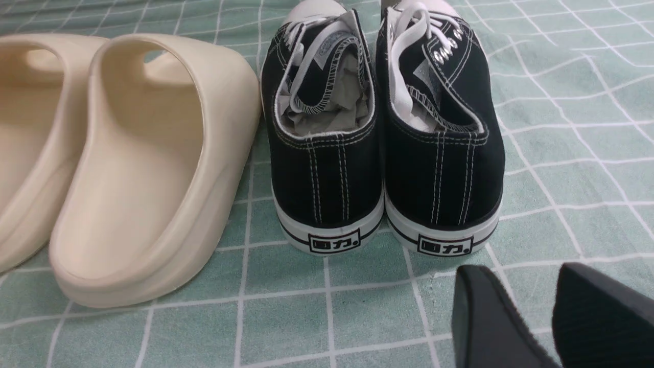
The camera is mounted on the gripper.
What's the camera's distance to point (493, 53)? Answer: 16 inches
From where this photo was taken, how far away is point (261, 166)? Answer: 12 inches
